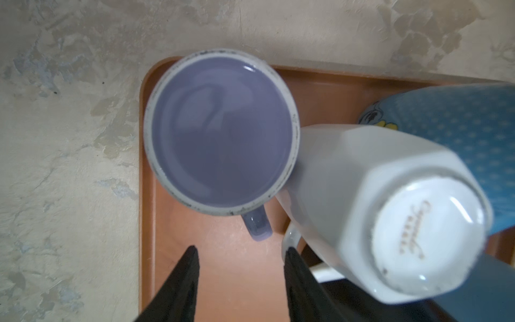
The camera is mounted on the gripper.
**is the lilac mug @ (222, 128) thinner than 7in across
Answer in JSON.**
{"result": true}

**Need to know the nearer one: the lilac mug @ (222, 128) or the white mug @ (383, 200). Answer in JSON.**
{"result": "white mug"}

